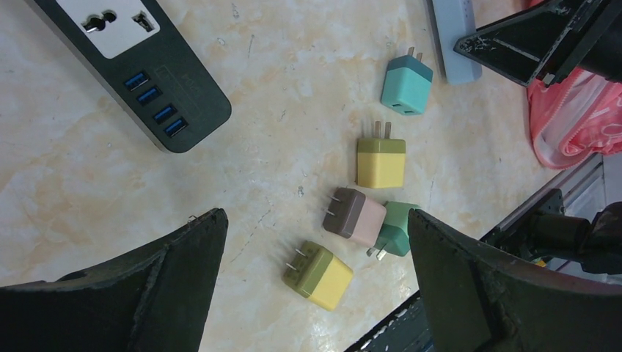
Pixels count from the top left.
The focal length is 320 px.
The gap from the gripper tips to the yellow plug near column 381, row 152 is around 14.5 cm.
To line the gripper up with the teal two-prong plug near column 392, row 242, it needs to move 6.6 cm to the right.
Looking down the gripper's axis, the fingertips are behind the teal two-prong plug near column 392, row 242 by 5.3 cm.
